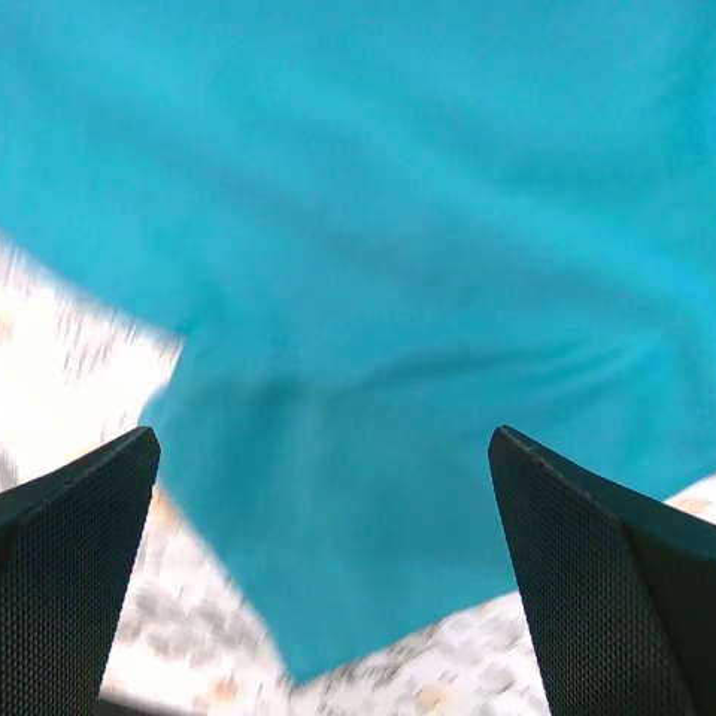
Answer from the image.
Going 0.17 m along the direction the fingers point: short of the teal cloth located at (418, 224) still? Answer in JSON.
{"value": false}
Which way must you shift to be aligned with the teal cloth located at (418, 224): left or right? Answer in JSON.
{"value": "right"}
